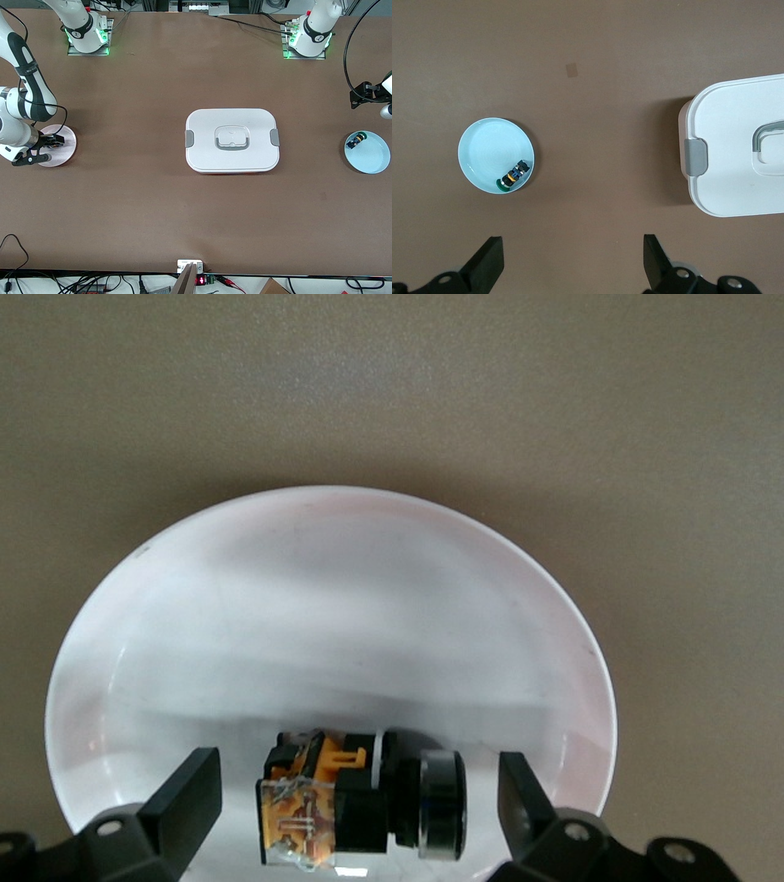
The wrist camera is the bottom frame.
Question: I'd like the distance from the camera to the orange switch at 362,794. Use inches. Answer in JSON.
Answer: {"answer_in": 5.6}

